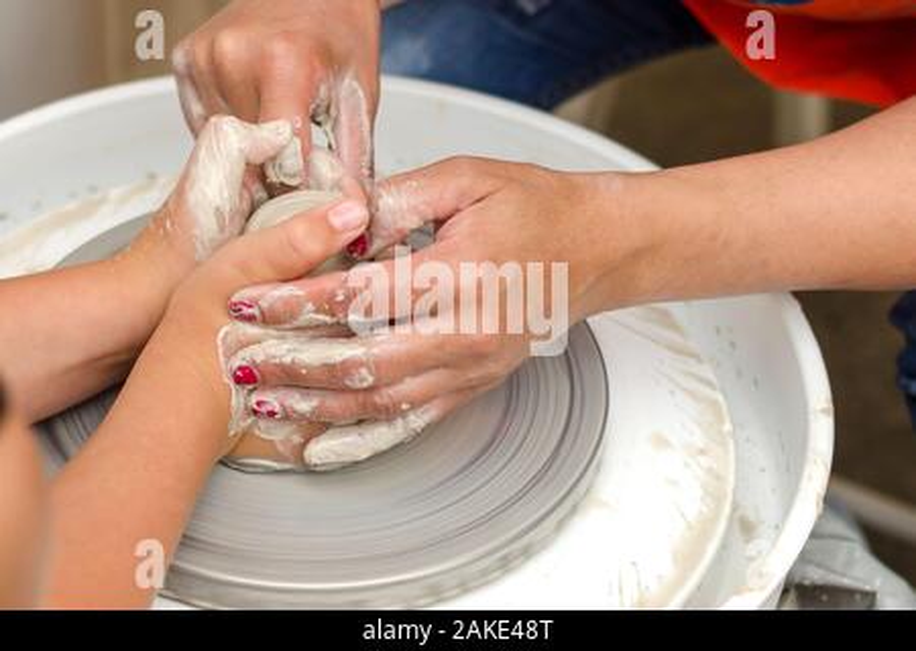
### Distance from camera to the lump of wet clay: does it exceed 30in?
yes

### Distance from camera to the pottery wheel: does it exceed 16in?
yes

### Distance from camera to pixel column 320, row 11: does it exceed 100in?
no

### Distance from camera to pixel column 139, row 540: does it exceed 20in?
yes

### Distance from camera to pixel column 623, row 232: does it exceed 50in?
no

